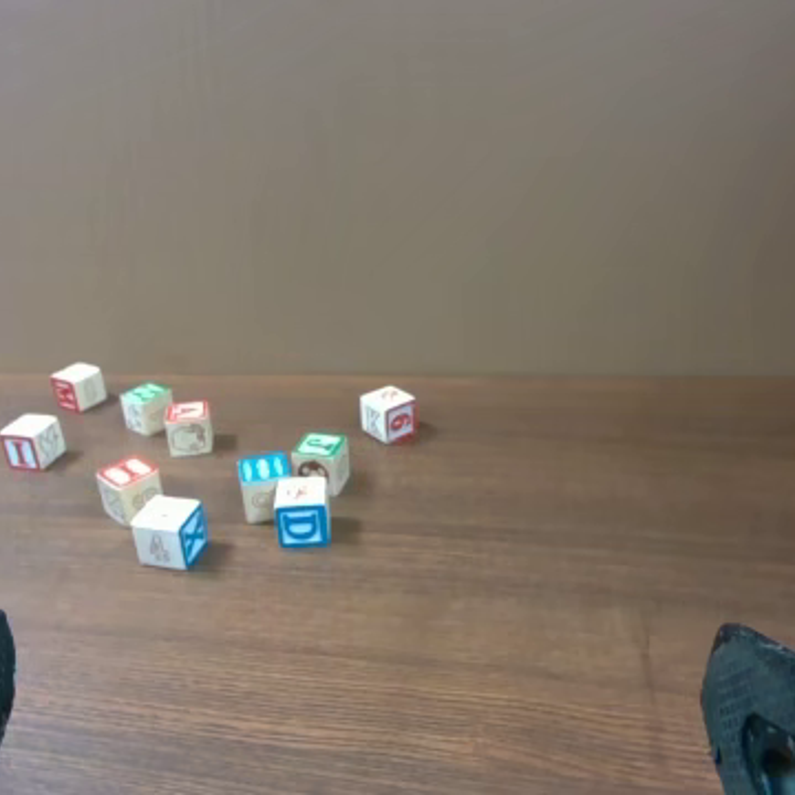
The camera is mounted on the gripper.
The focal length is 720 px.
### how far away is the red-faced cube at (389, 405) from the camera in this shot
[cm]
about 51 cm

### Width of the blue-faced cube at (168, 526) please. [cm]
about 4 cm

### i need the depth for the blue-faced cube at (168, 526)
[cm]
about 40 cm

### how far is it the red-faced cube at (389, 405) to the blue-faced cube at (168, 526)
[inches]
about 7 in

